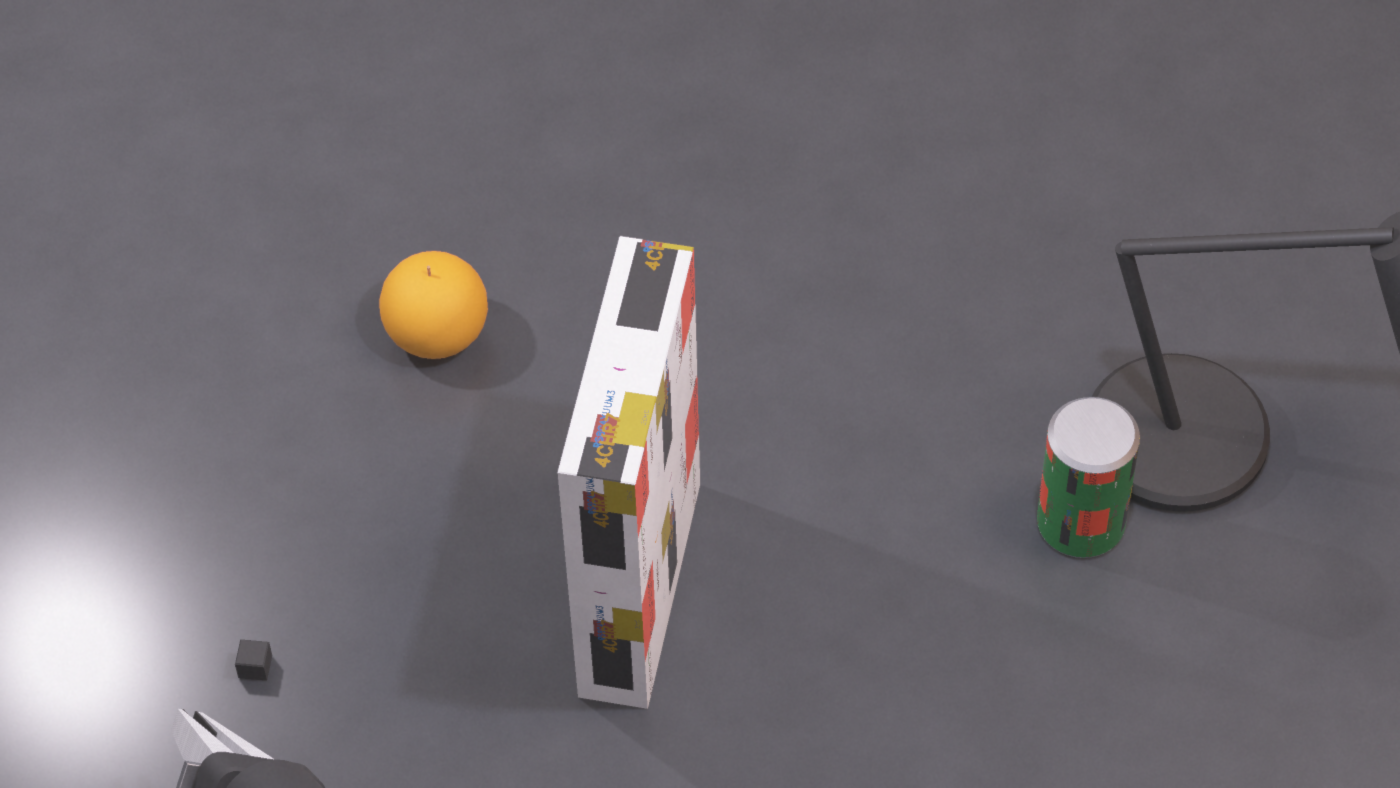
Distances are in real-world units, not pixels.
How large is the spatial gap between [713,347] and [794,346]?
63 millimetres

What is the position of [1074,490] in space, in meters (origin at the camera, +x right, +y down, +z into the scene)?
(0.270, 0.069, 2.402)

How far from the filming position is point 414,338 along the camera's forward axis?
254.2 centimetres

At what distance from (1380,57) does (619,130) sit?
630 millimetres

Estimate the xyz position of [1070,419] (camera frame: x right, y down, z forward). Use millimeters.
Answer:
(267, 18, 2400)

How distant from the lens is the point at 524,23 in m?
2.79

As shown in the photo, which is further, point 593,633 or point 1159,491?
point 1159,491

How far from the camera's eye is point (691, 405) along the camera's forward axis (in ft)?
7.86

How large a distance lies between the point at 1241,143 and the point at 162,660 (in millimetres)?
958

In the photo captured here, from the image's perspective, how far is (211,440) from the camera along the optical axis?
8.361ft

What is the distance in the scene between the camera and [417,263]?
2.55 metres

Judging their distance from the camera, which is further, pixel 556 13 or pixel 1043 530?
pixel 556 13

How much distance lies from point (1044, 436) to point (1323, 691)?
293 mm

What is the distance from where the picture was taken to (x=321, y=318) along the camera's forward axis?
261.3 cm

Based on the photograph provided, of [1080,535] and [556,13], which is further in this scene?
[556,13]

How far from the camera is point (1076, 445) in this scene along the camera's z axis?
238.7cm

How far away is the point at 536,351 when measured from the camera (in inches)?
102.04
